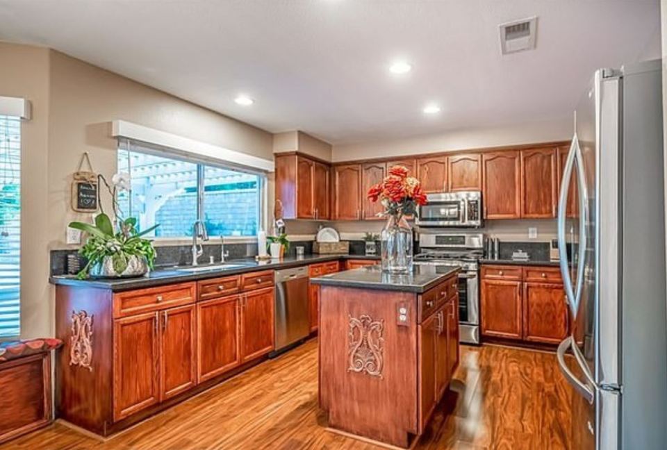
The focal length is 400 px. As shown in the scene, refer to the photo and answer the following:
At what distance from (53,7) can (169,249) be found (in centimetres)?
199

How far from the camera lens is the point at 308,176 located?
5102 mm

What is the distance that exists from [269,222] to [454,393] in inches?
113

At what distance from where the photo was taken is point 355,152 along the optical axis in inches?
219

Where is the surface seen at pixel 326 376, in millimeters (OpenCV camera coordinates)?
(-46, 944, 2473)

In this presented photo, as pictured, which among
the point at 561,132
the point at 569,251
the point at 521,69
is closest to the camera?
the point at 569,251

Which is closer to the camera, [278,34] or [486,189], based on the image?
[278,34]

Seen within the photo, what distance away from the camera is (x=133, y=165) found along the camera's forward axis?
3.31m

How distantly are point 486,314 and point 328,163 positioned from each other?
9.34ft

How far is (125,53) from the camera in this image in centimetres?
270

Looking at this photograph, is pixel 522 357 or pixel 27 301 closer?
pixel 27 301

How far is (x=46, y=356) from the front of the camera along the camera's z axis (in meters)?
2.54

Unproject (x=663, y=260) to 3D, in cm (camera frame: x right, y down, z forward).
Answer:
(117, 12, 141)

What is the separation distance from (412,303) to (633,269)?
3.43ft

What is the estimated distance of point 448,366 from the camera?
285 cm

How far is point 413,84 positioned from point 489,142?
187 centimetres

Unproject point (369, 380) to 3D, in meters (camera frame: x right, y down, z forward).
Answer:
(0.21, 0.91, 2.32)

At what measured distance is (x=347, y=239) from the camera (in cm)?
586

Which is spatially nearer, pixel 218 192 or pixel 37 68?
pixel 37 68

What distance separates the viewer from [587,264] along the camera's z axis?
1.59 metres

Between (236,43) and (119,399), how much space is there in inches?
92.1

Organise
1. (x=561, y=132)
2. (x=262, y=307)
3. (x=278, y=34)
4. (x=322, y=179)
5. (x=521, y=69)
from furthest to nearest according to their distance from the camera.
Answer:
(x=322, y=179), (x=561, y=132), (x=262, y=307), (x=521, y=69), (x=278, y=34)

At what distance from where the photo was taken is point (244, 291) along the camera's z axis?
344 centimetres
